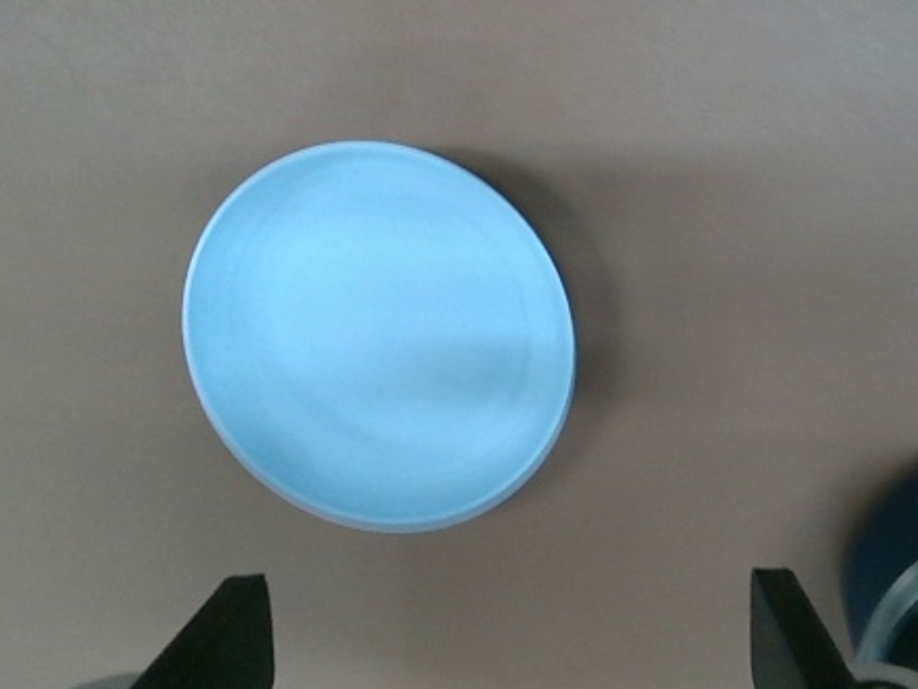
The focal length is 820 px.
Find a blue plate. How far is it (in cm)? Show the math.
Position in the image: (380, 327)
Endpoints: (184, 336), (573, 336)
Size in the image = 573 − 184 = 389 px
Physical size ≈ 20.0 cm
Distance from the camera = focal length × physical size / size in the image = 820 × 20.0 / 389 = 42.2 cm
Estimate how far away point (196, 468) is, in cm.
46.9
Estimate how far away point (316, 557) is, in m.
0.468
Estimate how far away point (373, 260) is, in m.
0.415
